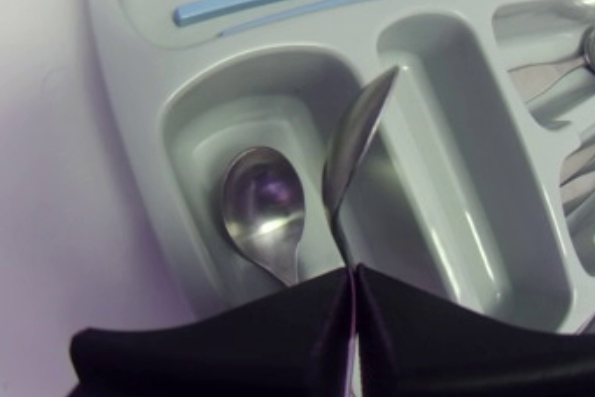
what length is the spoon at 263,191
In m, please. Round it.
0.04
Width of the spoon at 263,191 greater than 0.048 m? Reply YES or NO.
NO
